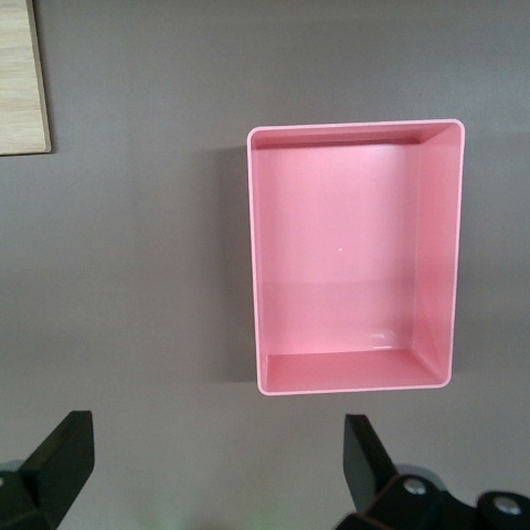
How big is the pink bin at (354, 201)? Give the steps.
Real size ~ 31.9 cm
Edge pixels: (355, 124), (366, 389)
Size in pixels = sqrt((366 - 355)**2 + (389 - 124)**2) = 265 px
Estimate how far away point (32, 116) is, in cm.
54.9
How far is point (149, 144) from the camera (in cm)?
56.7
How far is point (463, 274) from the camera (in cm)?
60.1
